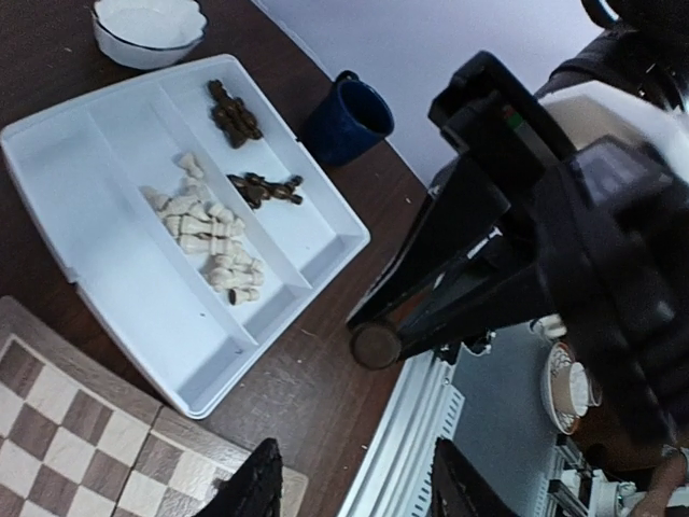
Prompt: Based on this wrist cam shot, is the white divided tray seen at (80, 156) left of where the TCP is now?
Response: yes

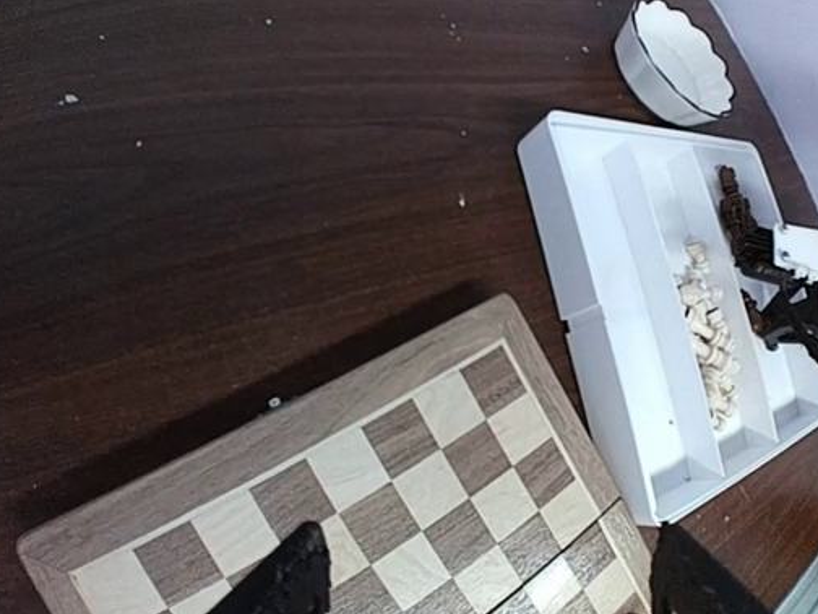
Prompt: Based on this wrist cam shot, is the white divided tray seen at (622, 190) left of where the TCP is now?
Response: no

